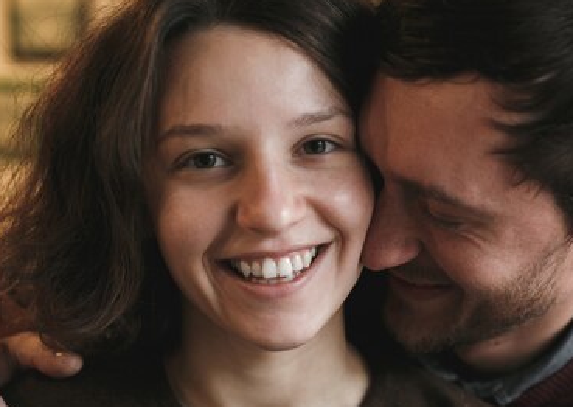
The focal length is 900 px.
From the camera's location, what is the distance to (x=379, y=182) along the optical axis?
1.22 m

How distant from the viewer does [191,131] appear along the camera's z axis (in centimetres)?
108

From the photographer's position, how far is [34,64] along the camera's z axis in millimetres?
3698

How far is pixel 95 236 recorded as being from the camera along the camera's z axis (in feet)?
4.10

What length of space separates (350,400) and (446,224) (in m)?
0.27

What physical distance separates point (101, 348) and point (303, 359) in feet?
0.94

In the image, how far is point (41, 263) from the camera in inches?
50.2

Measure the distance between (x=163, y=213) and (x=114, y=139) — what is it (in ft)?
0.36

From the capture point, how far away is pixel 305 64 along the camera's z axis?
3.61ft

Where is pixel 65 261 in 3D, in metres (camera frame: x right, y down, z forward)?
(-0.30, 0.08, 1.27)

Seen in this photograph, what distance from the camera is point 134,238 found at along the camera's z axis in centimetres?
119

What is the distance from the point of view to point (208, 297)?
111 cm

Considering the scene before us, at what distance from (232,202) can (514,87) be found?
0.37 meters

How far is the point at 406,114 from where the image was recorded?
3.66ft

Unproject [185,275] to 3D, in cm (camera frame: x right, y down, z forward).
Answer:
(-12, 9, 111)

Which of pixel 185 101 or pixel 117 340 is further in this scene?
pixel 117 340

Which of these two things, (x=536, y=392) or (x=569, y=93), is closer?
(x=569, y=93)

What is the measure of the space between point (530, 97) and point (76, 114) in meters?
0.59

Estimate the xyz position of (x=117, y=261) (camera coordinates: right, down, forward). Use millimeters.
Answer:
(-223, 77, 1207)

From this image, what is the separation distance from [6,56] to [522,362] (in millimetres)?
2986
